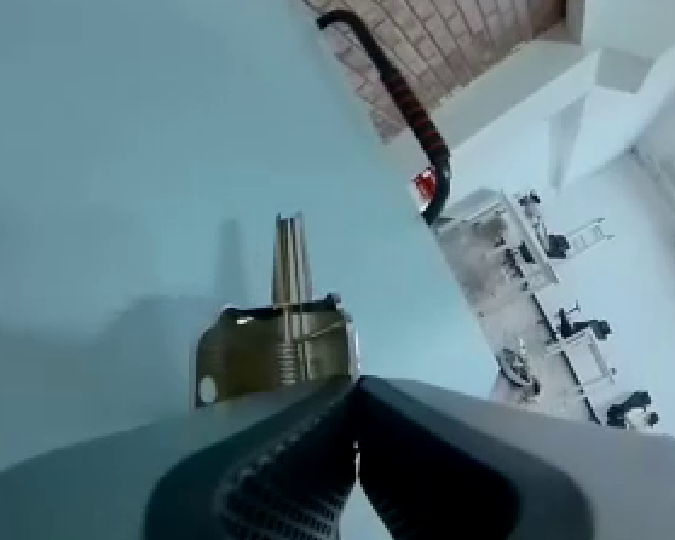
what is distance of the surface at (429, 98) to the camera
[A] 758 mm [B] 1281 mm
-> [B]
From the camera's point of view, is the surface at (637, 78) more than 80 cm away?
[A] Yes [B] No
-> [A]
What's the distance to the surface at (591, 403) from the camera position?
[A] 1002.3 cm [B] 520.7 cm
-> [B]
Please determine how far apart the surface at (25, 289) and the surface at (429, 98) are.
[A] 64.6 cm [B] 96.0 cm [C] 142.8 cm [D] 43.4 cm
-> [C]
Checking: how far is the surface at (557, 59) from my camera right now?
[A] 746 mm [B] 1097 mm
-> [B]
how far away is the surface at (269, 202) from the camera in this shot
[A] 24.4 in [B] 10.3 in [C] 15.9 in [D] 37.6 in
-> [B]
